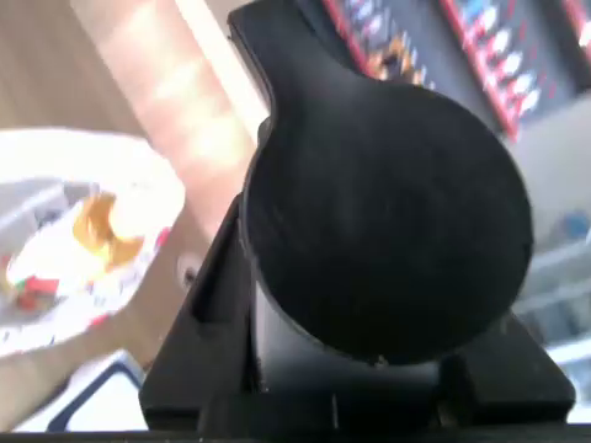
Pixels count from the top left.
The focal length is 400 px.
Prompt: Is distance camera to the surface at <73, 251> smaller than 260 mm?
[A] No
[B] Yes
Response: A

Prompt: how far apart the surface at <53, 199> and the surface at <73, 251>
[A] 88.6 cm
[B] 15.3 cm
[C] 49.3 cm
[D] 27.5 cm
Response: B

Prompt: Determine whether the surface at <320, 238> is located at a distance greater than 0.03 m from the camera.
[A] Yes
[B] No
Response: A

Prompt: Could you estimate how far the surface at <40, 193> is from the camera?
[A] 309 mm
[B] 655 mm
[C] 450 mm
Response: C

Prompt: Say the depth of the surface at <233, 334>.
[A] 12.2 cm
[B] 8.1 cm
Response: B

